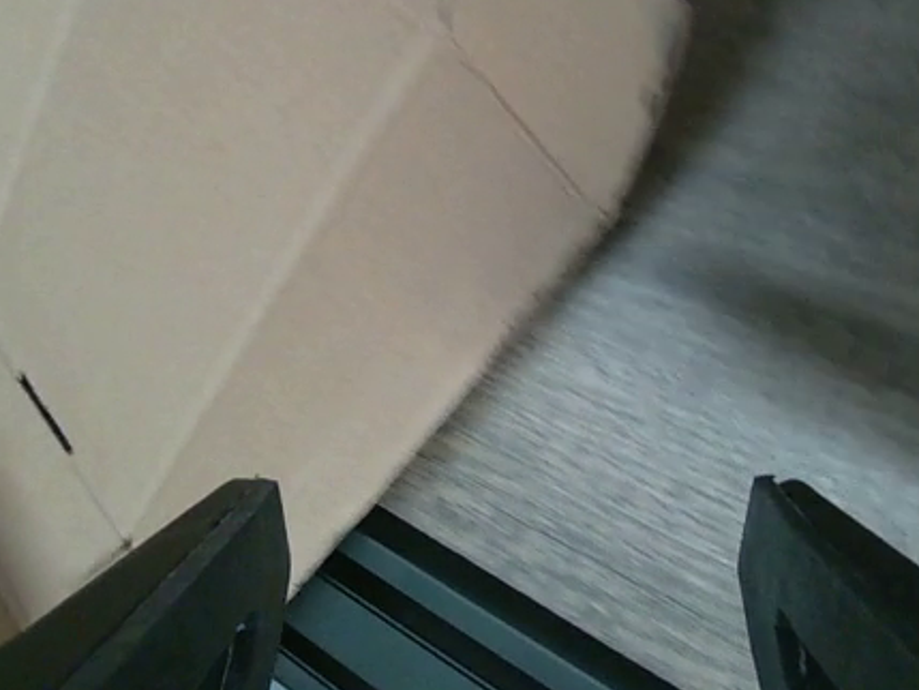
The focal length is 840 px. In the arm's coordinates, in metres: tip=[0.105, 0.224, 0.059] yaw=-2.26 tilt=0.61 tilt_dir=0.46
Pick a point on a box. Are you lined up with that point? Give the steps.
Box: at (240, 91)
Where the gripper would land if lowered vertically: (688, 383)
Gap right in the picture ≈ -0.101 m
Gap up in the picture ≈ 0.046 m
Picture right, in the arm's axes = (cos(yaw), sin(yaw)) = (cos(-2.26), sin(-2.26)) = (-0.636, -0.772)
Picture up, in the arm's axes = (-sin(yaw), cos(yaw)) = (0.772, -0.636)
Move = gap right × picture right + gap up × picture up = -0.101 × (-0.636, -0.772) + 0.046 × (0.772, -0.636) = (0.100, 0.049) m
New position = tip + move = (0.105, 0.224) + (0.100, 0.049) = (0.205, 0.273) m
Distance to move = √(0.100² + 0.049²) = 0.111 m
Lined up (within 0.02 m)? 0.111 ≥ 0.02, so no
